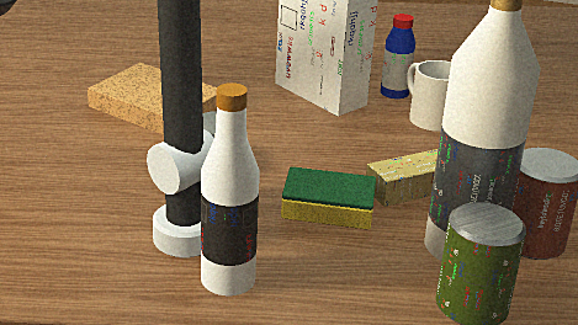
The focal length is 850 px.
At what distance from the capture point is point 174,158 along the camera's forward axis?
90.2cm

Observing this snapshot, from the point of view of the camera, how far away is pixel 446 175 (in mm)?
945

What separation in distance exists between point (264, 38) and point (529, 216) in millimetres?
702

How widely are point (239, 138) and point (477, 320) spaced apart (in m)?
0.304

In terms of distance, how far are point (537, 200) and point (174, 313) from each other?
415 millimetres

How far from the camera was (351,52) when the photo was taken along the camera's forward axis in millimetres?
1248

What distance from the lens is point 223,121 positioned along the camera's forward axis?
82.8 centimetres

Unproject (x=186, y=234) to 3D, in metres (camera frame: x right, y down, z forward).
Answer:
(-0.114, 0.081, 0.951)

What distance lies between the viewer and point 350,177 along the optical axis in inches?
42.23

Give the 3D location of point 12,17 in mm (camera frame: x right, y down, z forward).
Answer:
(-528, -277, 1580)

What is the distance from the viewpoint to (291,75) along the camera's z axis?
1.341m

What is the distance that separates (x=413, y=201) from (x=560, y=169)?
196mm

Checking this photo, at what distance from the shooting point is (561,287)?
0.966 meters

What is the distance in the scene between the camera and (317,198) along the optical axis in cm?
102.7

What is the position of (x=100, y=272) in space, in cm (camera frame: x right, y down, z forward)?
(-20.9, 12.3, 93.6)

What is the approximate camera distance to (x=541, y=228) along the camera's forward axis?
981 millimetres
